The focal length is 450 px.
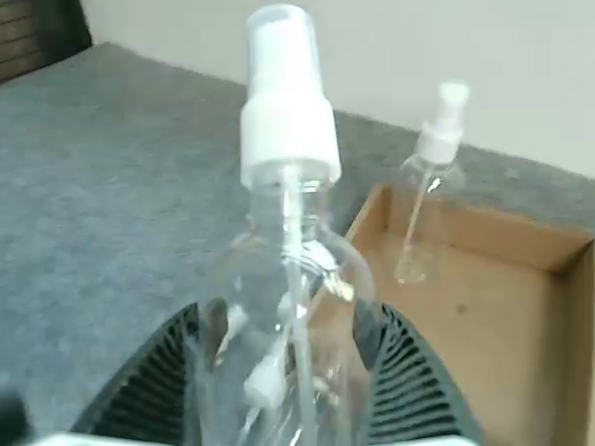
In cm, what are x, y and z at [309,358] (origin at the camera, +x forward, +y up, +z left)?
(9.8, -2.9, -0.3)

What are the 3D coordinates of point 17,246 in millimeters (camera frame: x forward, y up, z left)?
(372, -19, 227)

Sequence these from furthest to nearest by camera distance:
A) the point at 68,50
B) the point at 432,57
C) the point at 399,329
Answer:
1. the point at 68,50
2. the point at 432,57
3. the point at 399,329

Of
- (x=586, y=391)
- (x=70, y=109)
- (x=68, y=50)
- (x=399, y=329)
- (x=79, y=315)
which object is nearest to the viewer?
(x=399, y=329)

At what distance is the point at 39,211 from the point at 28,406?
190 millimetres

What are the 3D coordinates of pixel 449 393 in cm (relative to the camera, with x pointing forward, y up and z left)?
(8.9, -3.3, -3.0)

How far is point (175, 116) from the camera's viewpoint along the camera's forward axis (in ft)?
1.689

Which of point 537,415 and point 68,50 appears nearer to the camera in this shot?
point 537,415

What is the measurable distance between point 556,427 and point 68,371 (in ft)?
0.938

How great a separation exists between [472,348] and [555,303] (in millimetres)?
69

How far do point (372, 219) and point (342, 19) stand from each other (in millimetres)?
221

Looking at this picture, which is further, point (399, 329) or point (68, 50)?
point (68, 50)

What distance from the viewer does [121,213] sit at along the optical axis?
0.396m

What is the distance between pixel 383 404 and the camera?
92 millimetres

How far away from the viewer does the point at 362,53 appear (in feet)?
1.470

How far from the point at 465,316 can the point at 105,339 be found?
0.240 m

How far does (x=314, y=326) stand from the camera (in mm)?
98

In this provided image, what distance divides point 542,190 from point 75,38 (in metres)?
0.651

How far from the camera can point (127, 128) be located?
501 millimetres

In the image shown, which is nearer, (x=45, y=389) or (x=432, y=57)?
(x=45, y=389)

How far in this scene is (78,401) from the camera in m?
0.273

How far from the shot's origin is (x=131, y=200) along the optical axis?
408mm

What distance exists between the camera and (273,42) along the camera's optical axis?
0.114 meters
